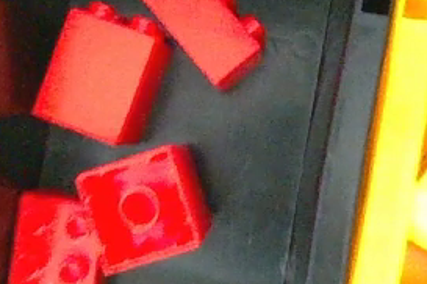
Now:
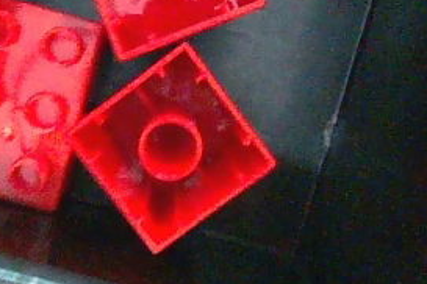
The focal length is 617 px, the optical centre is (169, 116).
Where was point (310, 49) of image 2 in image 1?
[262, 205]
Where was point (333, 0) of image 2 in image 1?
[274, 168]
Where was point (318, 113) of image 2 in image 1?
[275, 252]
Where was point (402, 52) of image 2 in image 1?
[305, 212]
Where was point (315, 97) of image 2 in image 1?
[271, 240]
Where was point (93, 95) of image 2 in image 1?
hidden
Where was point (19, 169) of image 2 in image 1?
out of view
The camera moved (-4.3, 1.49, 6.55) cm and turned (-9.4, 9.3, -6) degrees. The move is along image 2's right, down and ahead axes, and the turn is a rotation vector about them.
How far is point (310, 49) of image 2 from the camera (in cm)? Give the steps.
Same point in image 1: (262, 205)
Lens distortion: small
Corrected for the turn = (262, 205) rotated by (9.4, -9.3, 6) degrees = (156, 107)
Parallax in x = 156 - 310 = -154 px
Pixels from centre = 156 - 169 = -13 px
Depth = (focal length * move right - pixels from centre * move ahead) / parallax = (617 * (-4.3) - (-13) * 6.55) / (-154) = (-2653.1 - (-85.15)) / (-154) = -2567.95 / (-154) = 16.7 cm
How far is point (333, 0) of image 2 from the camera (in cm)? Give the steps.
Same point in image 1: (274, 168)
Lens distortion: small
Corrected for the turn = (274, 168) rotated by (9.4, -9.3, 6) degrees = (172, 72)
Parallax in x = 172 - 333 = -161 px
Pixels from centre = 172 - 169 = 3 px
Depth = (focal length * move right - pixels from centre * move ahead) / parallax = (617 * (-4.3) - 3 * 6.55) / (-161) = (-2653.1 - 19.65) / (-161) = -2672.75 / (-161) = 16.6 cm
